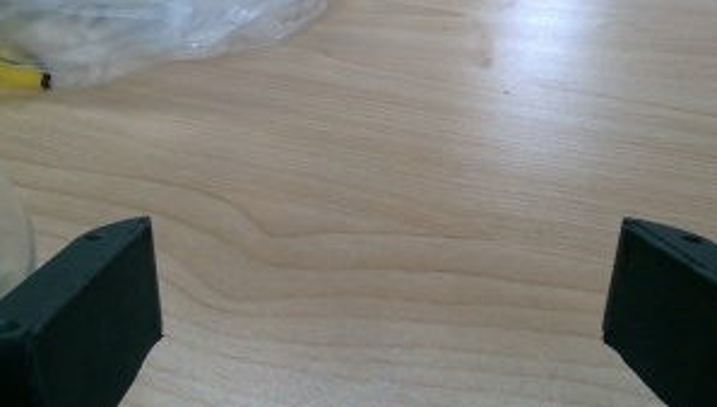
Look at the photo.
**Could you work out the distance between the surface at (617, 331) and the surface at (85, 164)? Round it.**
7 in

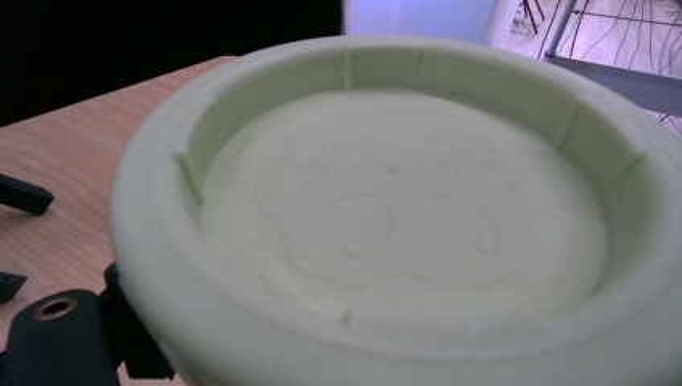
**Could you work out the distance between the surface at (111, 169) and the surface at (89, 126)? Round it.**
5 in

